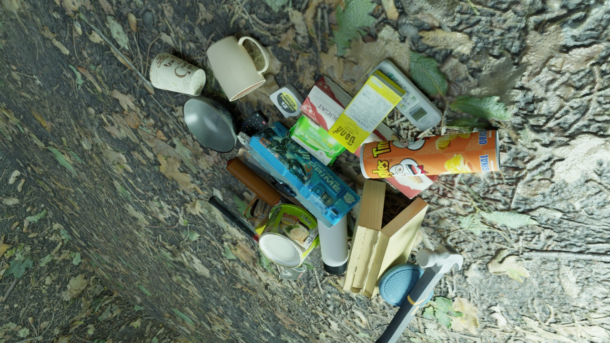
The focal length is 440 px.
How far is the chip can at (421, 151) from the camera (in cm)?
70.8
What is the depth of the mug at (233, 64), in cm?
83.6
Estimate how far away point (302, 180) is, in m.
0.876
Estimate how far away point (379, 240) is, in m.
0.855
